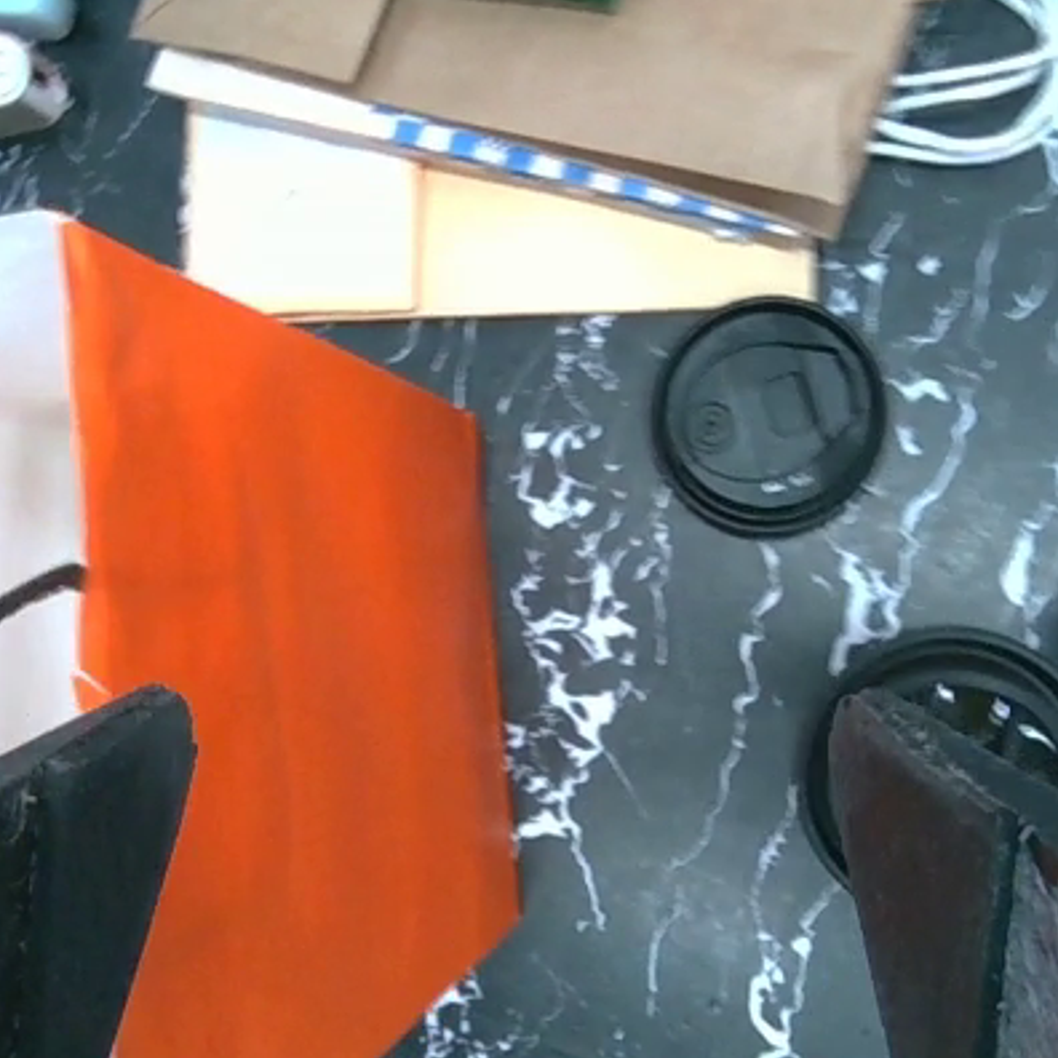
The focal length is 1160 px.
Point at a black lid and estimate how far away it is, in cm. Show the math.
Position in the image: (770, 388)
Edges: (769, 297), (769, 535)
Apparent size = 535 - 297 = 238 px
Actual size: about 8.8 cm
Depth = focal length * actual size / apparent size = 1160 * 8.8 / 238 = 42.9 cm
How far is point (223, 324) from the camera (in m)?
0.278
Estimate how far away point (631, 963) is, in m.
0.469
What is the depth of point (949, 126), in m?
0.440
